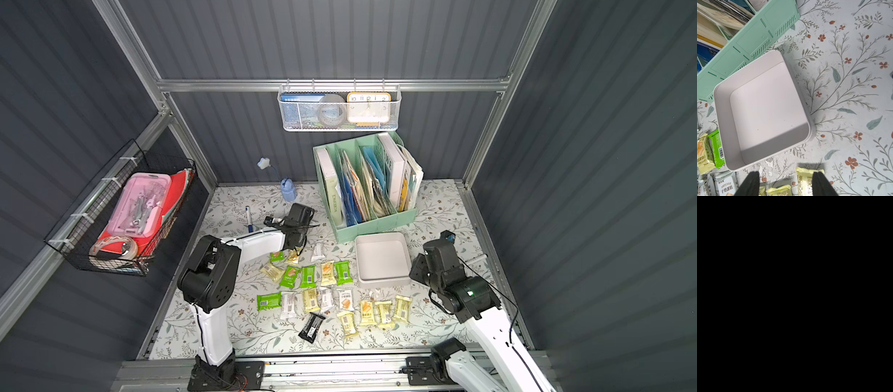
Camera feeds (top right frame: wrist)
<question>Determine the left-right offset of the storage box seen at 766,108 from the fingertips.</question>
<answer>From here, 5.0cm left.</answer>
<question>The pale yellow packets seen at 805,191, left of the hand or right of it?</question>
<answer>Right!</answer>
